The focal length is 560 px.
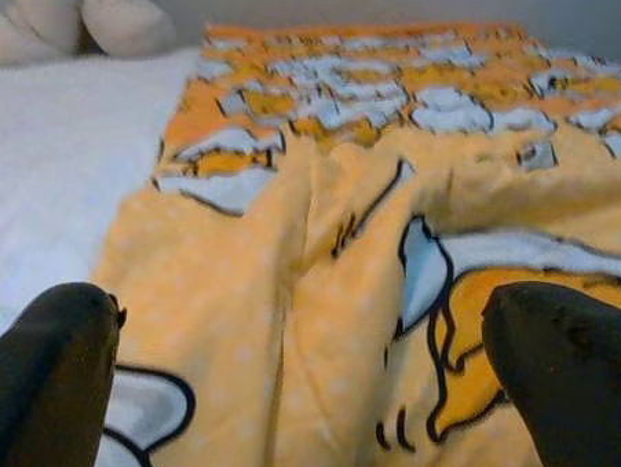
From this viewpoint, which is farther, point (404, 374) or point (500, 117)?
point (500, 117)

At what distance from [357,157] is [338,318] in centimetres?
27.1

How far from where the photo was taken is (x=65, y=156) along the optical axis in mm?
679

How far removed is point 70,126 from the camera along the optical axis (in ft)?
2.595

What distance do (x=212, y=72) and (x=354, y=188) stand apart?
2.087 feet

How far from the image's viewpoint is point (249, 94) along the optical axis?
34.02 inches

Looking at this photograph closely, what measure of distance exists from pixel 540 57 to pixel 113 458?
107.5 cm

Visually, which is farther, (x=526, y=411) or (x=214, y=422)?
(x=214, y=422)

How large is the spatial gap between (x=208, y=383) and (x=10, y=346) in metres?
0.288

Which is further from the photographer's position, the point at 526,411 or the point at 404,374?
the point at 404,374

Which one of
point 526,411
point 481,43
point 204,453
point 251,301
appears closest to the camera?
point 526,411

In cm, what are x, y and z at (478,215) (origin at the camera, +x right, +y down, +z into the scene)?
(13.4, -1.4, 46.3)

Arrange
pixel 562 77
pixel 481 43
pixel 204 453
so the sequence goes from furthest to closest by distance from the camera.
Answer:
1. pixel 481 43
2. pixel 562 77
3. pixel 204 453

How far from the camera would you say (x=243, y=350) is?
357 millimetres

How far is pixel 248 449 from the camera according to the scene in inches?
13.08

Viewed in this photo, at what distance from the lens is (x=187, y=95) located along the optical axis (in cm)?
89.4

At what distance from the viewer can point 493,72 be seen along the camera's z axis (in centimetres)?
100.8

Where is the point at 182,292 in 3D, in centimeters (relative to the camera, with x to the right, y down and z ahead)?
(-9.1, 4.2, 38.9)

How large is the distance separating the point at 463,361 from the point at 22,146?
24.57 inches

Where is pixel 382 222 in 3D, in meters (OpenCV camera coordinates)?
(0.052, -0.008, 0.418)

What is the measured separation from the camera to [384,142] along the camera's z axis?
2.224 feet

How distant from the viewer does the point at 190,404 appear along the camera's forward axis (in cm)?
33.6

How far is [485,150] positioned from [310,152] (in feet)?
0.632
